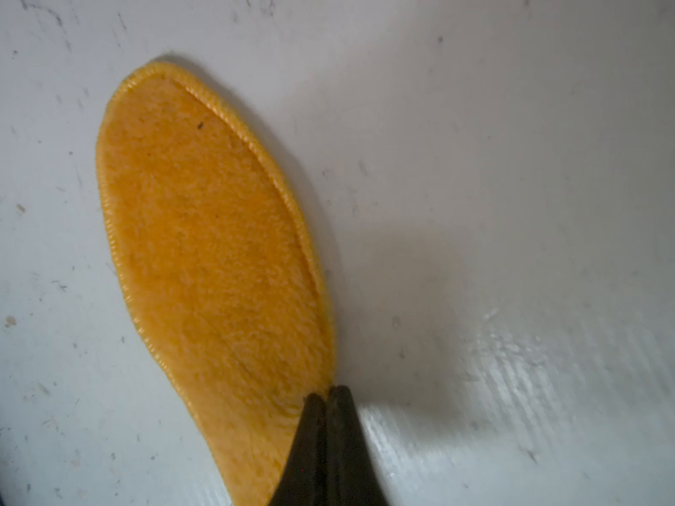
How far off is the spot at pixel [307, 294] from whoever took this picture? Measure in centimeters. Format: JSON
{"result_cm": 9.4}
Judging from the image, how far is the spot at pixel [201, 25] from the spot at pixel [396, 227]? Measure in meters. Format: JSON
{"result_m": 0.096}
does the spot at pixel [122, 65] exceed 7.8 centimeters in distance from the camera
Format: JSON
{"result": true}
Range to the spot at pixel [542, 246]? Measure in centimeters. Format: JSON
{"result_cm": 8.6}
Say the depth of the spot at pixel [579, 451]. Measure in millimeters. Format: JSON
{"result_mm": 90}
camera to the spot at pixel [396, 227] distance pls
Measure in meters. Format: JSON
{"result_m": 0.093}
